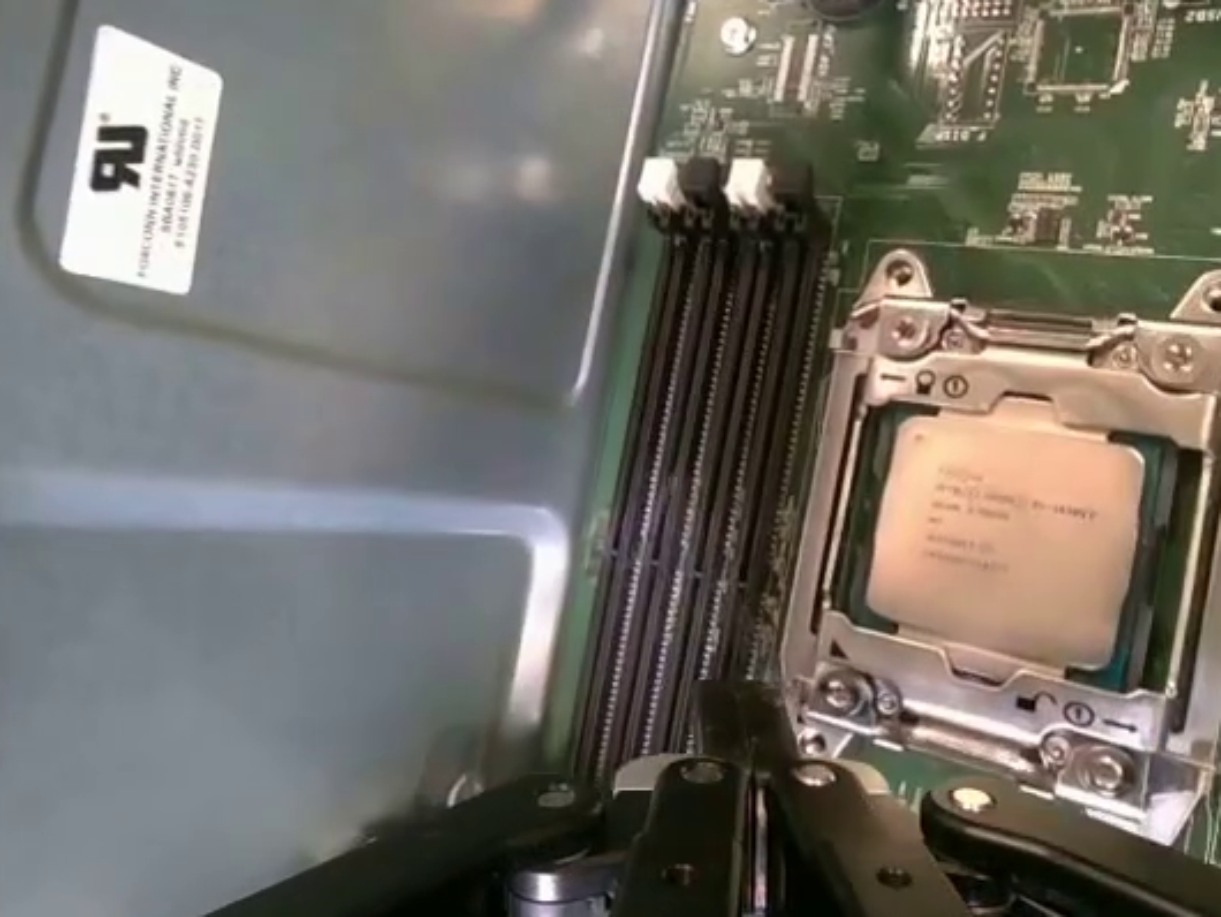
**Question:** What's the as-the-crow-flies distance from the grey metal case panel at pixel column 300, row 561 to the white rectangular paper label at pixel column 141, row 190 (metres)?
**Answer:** 0.06 meters

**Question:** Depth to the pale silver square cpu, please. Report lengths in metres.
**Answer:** 0.16 meters

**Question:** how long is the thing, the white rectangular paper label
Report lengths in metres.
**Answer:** 0.03 meters

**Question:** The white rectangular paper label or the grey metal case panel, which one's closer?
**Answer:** The white rectangular paper label

